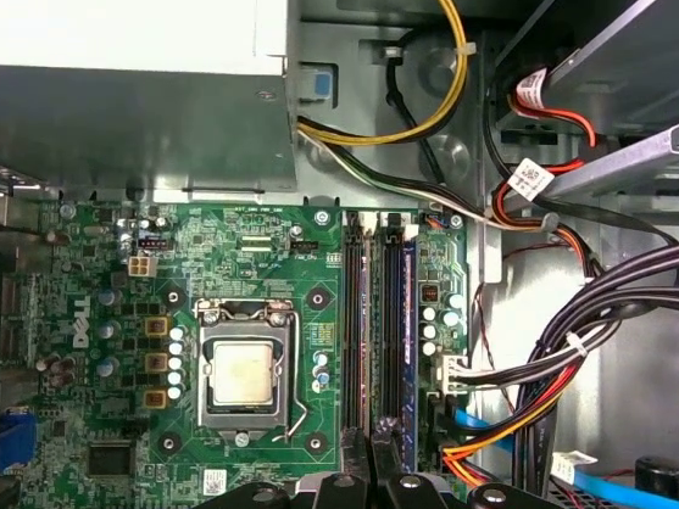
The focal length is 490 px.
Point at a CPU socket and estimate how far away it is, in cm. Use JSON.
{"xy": [246, 334], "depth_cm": 24.7}
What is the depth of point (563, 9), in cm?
20.1
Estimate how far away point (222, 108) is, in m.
0.141
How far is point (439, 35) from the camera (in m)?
0.280
